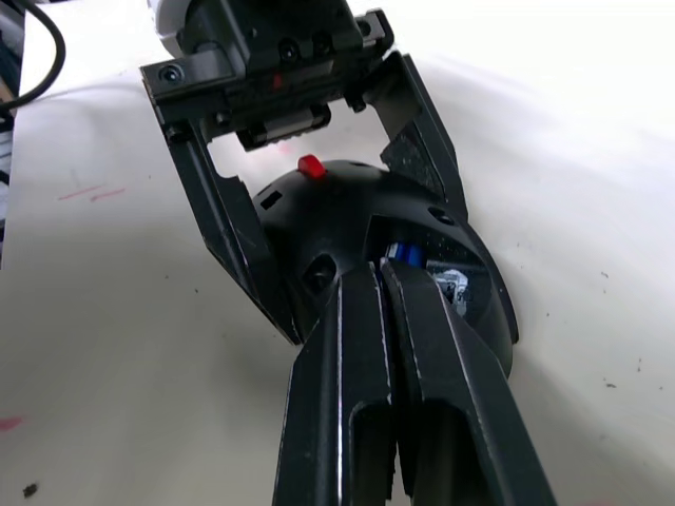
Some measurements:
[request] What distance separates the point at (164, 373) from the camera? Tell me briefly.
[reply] Approximately 4.7 inches.
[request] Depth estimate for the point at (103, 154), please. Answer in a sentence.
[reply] That's 8.8 inches.
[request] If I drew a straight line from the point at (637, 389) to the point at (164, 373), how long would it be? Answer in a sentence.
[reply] My estimate is 5.1 inches.
